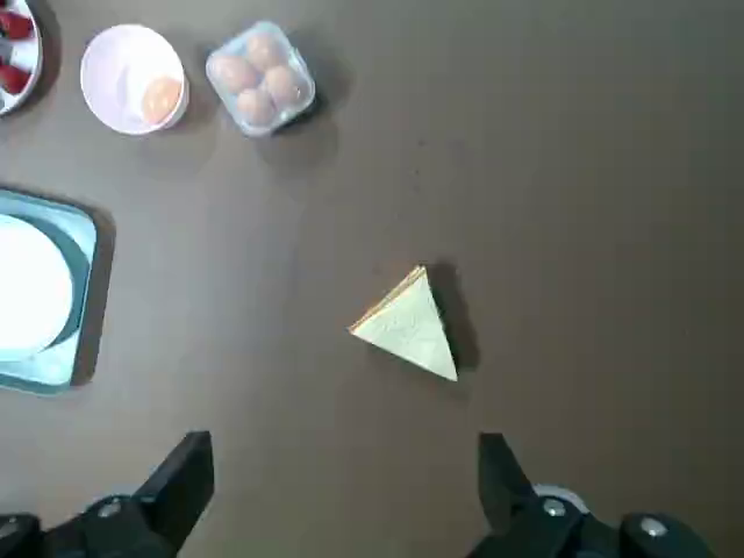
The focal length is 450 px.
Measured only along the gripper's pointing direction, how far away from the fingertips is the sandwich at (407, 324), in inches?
about 15.1 in
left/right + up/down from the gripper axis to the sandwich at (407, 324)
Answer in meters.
0.048 m right, 0.043 m down
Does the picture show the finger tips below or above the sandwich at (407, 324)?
below
